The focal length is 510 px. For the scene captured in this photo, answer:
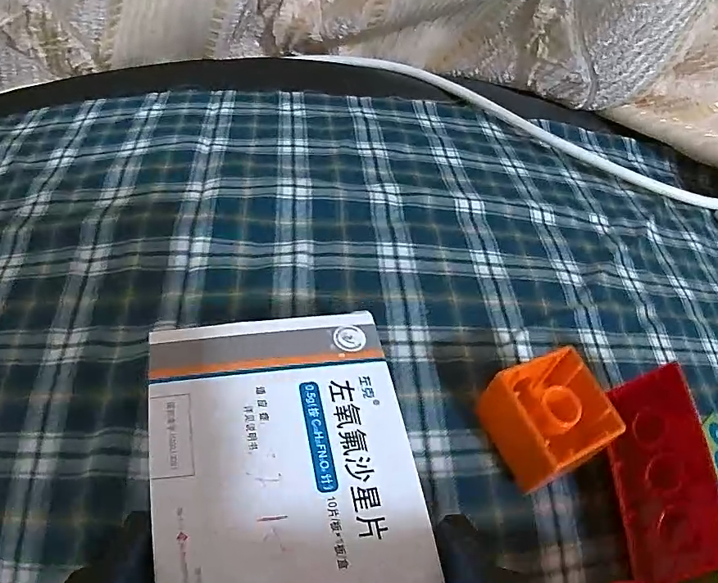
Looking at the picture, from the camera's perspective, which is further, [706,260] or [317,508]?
[706,260]

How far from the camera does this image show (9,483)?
0.355 ft

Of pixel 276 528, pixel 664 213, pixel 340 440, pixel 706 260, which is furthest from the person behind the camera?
pixel 664 213

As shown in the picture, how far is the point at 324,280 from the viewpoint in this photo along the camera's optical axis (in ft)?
0.580

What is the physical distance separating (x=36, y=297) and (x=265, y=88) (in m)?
0.181

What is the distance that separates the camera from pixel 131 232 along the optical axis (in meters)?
0.179

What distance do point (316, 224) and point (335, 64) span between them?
0.161m

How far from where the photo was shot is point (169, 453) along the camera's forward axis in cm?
10.9

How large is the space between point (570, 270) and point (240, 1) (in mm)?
231

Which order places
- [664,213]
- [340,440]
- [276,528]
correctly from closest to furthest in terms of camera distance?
[276,528] → [340,440] → [664,213]

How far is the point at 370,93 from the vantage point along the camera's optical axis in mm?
287

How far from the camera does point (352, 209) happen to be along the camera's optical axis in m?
0.207

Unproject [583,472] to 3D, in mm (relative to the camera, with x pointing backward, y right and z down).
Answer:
(-141, 73, 53)

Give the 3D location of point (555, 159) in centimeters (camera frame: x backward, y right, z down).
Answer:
(-27.3, 11.5, -8.0)

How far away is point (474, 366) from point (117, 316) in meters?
0.119

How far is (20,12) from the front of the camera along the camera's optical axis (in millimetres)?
229

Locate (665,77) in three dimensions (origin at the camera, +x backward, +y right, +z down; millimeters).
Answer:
(-290, 220, -163)

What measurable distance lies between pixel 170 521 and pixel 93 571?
0.022 metres

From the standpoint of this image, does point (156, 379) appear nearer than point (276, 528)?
No

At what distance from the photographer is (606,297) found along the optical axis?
0.653 feet

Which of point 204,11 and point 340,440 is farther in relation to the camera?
point 204,11

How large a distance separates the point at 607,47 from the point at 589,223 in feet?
0.377

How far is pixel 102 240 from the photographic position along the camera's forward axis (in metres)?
0.175
